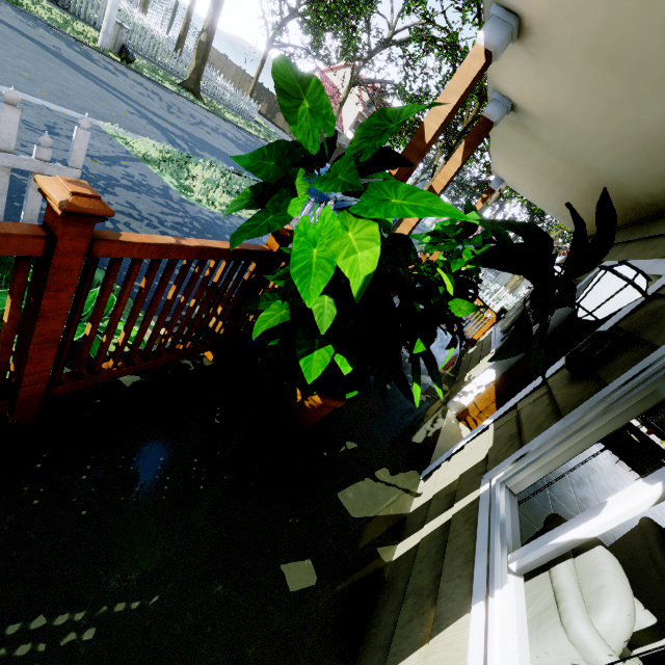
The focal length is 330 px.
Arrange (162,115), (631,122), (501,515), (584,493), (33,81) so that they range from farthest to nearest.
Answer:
1. (162,115)
2. (33,81)
3. (584,493)
4. (631,122)
5. (501,515)

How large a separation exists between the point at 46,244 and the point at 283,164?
0.82 m

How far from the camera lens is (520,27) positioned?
2.13m

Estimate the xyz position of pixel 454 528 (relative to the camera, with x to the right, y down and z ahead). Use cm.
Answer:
(62, 99, 168)

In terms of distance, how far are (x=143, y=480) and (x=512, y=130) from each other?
15.2 ft

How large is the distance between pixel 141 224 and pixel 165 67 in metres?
18.1

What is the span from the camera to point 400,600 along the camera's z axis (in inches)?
62.9

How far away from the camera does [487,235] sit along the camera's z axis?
3.75 metres

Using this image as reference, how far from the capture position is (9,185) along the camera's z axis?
10.7 ft

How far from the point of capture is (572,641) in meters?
1.38

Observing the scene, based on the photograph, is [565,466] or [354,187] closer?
[354,187]

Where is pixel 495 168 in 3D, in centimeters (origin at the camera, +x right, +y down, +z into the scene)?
(279, -281, 571)

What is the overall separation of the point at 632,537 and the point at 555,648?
7.55ft

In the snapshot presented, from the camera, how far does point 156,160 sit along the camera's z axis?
6.38m

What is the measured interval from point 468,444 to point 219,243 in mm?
2185

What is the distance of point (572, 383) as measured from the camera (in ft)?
6.15

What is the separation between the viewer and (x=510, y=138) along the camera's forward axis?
3961 mm

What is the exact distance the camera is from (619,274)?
1.66 meters

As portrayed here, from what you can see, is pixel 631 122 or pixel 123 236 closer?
pixel 123 236

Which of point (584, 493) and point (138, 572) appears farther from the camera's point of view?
point (584, 493)

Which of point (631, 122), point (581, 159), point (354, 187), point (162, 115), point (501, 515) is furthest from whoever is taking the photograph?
point (162, 115)

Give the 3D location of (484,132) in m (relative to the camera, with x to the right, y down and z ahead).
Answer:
(1.50, -1.97, 3.28)

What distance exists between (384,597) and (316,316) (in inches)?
59.0
